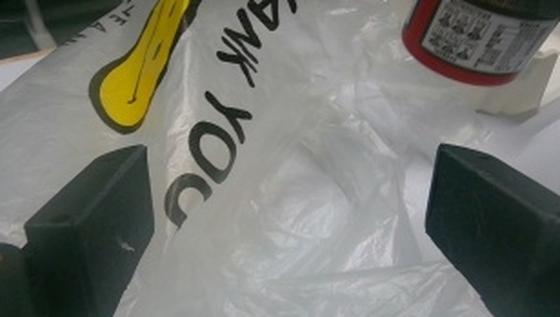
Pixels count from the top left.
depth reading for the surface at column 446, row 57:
7.5 inches.
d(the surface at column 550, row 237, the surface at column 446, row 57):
5.4 inches.
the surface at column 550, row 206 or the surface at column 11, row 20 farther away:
The surface at column 11, row 20.
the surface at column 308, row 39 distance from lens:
11.3 inches.
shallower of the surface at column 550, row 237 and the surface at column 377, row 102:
The surface at column 550, row 237.
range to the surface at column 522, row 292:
3.0 inches.
